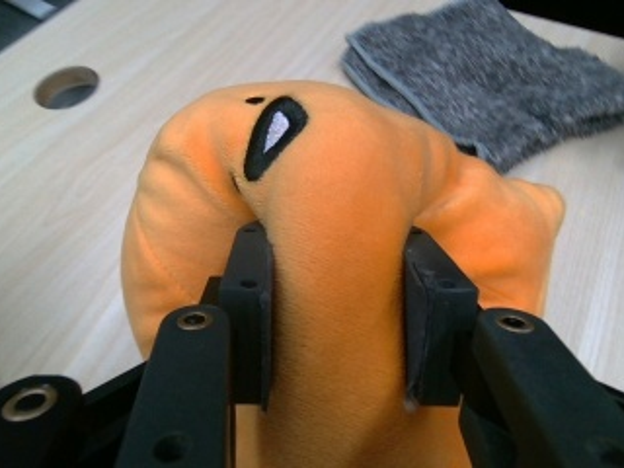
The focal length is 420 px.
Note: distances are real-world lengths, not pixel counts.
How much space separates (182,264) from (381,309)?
2.37 inches

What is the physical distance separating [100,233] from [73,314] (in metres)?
0.05

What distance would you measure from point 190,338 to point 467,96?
265 mm

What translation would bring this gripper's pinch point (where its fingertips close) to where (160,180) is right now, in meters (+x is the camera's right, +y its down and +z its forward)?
(-0.048, -0.023, 0.006)

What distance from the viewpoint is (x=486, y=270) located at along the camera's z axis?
0.416ft

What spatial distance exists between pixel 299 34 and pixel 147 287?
0.28 m

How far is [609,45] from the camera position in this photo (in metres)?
0.34

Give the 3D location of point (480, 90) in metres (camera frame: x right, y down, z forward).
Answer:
(0.111, -0.095, 0.285)

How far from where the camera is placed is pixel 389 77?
0.28m

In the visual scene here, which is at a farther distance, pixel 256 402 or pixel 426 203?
pixel 426 203

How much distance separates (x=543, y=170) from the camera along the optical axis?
0.885 ft

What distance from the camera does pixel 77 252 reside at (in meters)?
0.24

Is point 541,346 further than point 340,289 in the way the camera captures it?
No

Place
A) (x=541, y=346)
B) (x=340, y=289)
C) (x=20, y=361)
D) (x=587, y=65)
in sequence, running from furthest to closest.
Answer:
(x=587, y=65) → (x=20, y=361) → (x=340, y=289) → (x=541, y=346)

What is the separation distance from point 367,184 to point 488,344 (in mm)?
40

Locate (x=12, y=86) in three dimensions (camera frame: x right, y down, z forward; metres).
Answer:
(-0.231, -0.114, 0.313)

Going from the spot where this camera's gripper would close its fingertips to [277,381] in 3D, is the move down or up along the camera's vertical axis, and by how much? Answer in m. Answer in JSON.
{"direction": "down", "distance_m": 0.023}

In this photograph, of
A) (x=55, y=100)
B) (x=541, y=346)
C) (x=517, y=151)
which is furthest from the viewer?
(x=55, y=100)

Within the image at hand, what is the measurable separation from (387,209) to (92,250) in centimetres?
20.3

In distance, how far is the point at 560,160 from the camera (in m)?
0.27

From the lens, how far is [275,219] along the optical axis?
0.09 m

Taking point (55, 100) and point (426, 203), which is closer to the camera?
point (426, 203)

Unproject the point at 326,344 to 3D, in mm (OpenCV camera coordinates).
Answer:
(3, 23, 87)

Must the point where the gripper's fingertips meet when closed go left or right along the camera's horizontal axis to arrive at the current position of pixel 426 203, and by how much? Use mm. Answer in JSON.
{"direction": "right", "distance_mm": 28}

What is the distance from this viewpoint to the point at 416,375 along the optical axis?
3.33 inches

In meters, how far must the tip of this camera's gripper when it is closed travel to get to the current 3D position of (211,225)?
0.03

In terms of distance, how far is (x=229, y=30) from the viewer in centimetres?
34.9
